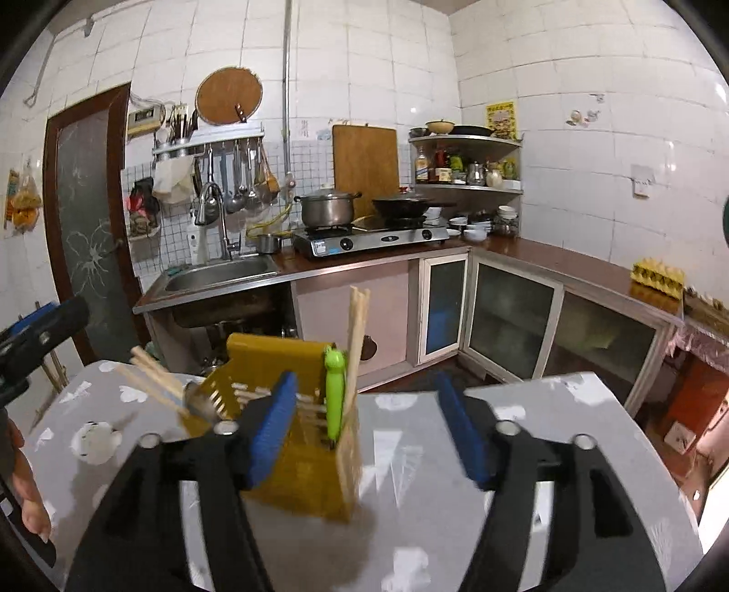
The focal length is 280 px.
[request] camera to the green frog-handled fork at pixel (333, 391) distance pls
[reply] From the viewpoint of this photo, the green frog-handled fork at pixel (333, 391) is 21.3 cm away.
[request] camera to the point at (219, 170) distance pls
[reply] From the viewpoint of this photo, the point at (219, 170) is 116.0 cm away.
[request] camera to the point at (419, 410) distance pls
[reply] From the viewpoint of this photo, the point at (419, 410) is 35.4 cm away.
[request] camera to the grey table at pixel (523, 410) distance pls
[reply] From the viewpoint of this photo, the grey table at pixel (523, 410) is 32.6 cm away.
